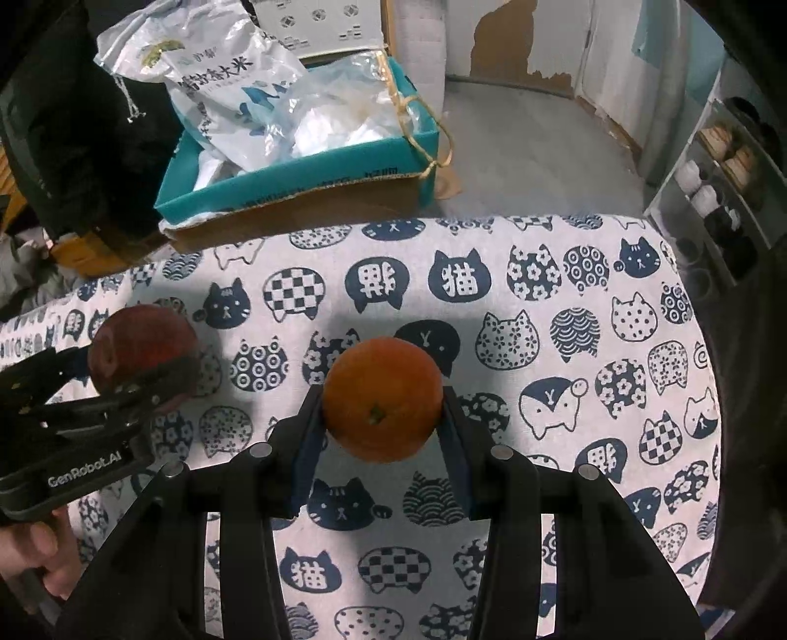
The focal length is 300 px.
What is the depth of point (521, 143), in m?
0.842
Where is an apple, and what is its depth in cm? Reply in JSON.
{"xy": [140, 352], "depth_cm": 11.8}
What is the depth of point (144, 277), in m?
0.194
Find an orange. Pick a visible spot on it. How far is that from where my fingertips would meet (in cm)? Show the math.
Where the fingertips would meet: pixel (383, 402), depth ≈ 12.9 cm
Orange: pixel (382, 399), depth ≈ 9.2 cm
Forward = object depth - fingertip depth = 9.2 - 12.9 = -3.7 cm
Right of the fingertips ≈ 0.0 cm
Down from the fingertips ≈ -1.2 cm
Distance = √(forward² + right² + down²) = √((-3.7)² + 0.0² + (-1.2)²) = 3.9 cm
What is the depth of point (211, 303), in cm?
18.8
